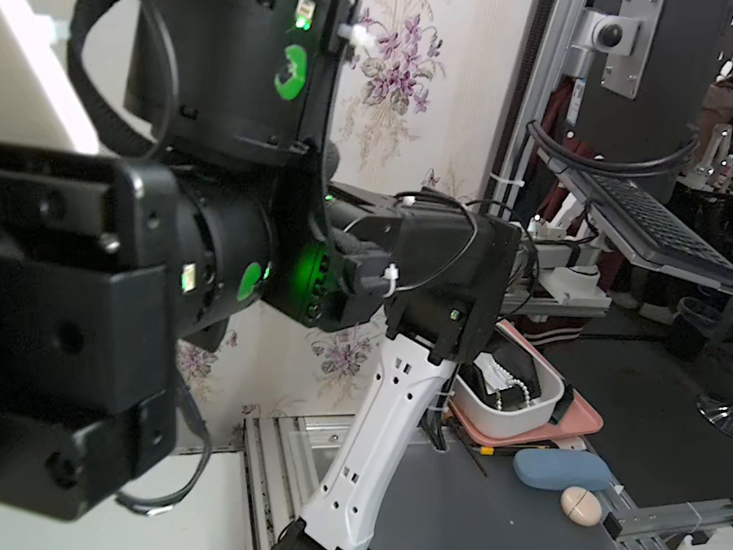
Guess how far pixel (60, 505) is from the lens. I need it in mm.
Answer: around 110 millimetres
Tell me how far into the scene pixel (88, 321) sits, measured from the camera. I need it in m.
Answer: around 0.110 metres
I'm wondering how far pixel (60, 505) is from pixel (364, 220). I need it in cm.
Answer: around 18.3 centimetres
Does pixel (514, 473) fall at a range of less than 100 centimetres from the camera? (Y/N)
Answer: Y
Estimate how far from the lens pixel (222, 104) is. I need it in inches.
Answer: around 7.2 inches
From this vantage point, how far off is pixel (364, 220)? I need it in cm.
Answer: around 26.8 centimetres
